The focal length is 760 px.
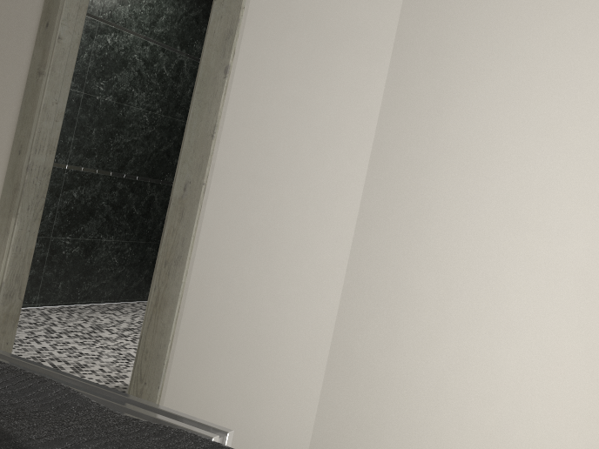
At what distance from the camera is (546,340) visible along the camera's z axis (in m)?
2.60

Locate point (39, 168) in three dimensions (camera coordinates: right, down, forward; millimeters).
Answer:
(-1376, -309, 4433)

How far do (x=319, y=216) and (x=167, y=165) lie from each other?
155 inches

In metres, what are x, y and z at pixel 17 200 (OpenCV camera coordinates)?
(-1.47, -0.13, 4.41)

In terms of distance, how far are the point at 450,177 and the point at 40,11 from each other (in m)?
2.73

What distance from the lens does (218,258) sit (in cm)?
349

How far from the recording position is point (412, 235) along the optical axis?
299cm

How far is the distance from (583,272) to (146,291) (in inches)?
202

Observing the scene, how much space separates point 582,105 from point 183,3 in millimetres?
4790

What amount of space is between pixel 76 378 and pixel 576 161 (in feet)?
5.86

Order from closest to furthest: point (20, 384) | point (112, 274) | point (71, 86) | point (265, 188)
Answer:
point (20, 384), point (265, 188), point (71, 86), point (112, 274)

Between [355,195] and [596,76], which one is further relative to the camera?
[355,195]

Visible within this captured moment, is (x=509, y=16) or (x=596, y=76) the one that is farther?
(x=509, y=16)

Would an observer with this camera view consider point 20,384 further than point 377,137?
No

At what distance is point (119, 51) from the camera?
6222 millimetres

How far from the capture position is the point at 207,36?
3.61 m

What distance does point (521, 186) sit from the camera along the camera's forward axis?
2.70 metres

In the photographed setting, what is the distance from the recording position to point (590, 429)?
247cm

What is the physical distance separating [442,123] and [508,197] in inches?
16.6

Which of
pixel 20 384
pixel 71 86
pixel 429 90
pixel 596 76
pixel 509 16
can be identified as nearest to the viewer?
pixel 20 384

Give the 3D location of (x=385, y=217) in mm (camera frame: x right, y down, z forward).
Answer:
(346, -29, 3074)

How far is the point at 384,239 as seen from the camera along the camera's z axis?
10.1ft

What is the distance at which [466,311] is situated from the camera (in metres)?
2.81
